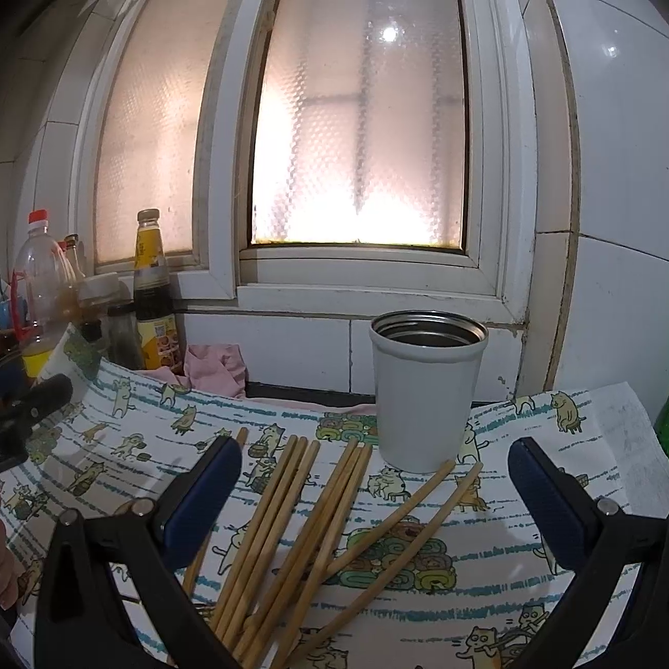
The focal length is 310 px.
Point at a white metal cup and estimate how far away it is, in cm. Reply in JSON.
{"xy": [425, 354], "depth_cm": 19.2}
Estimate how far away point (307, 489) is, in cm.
22.1
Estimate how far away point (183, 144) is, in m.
0.33
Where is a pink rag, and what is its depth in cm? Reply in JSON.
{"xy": [213, 368], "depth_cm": 35.1}
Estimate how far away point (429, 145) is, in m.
0.36
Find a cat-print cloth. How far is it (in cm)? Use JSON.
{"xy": [482, 586], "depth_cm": 13.7}
